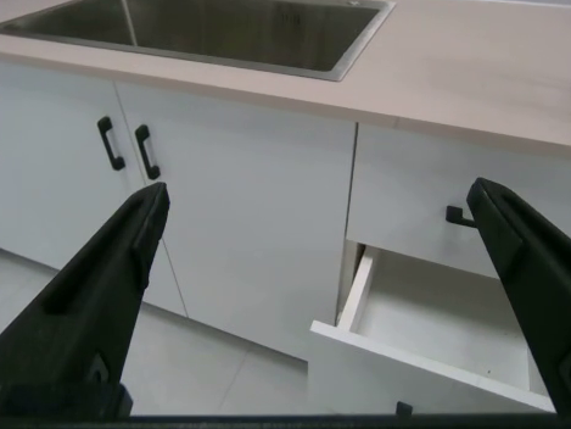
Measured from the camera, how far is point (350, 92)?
496 mm

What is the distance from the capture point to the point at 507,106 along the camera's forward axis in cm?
46.2

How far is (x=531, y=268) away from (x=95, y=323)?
10.2 cm

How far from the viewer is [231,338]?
1.014m

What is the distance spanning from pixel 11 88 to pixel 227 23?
1.471 ft

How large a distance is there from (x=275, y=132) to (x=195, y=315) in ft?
1.874

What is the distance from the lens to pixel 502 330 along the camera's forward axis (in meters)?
0.681

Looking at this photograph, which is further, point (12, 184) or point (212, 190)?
point (12, 184)

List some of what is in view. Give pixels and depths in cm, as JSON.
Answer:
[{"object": "drawer", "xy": [440, 323], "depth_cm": 69.3}]

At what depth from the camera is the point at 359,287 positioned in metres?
0.594

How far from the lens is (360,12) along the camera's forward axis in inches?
30.22

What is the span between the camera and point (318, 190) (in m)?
0.573

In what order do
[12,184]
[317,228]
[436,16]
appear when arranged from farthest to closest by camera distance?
[12,184], [436,16], [317,228]

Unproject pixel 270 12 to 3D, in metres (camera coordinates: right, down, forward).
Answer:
(-0.031, -0.427, 0.845)

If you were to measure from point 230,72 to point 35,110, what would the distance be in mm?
391

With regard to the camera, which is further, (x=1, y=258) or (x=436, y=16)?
(x=1, y=258)

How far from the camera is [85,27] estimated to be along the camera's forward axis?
0.858 metres

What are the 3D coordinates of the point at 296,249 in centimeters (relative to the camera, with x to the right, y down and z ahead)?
(1.8, 5.9, 67.0)
